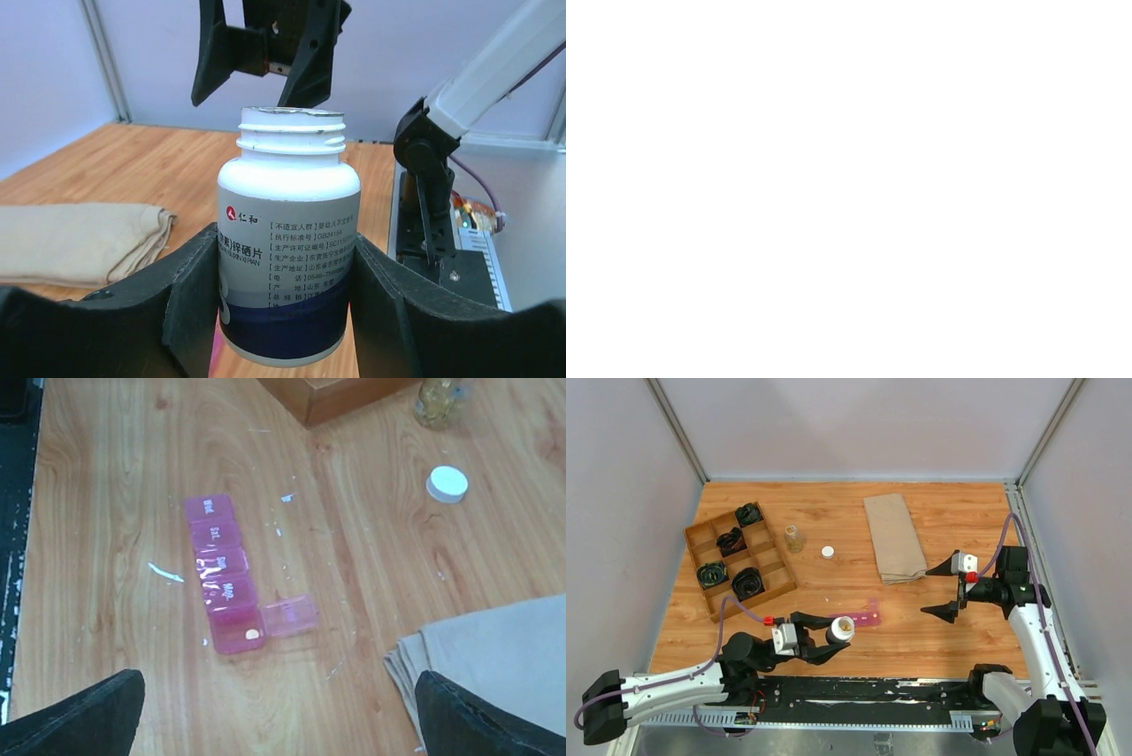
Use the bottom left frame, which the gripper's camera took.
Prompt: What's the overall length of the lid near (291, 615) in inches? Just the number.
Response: 1.7

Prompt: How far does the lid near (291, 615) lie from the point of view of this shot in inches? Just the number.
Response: 14.0

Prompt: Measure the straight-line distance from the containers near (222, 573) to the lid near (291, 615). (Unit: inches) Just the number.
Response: 2.5

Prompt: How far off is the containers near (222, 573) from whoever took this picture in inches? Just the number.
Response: 14.3

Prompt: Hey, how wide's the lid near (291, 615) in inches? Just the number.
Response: 1.1

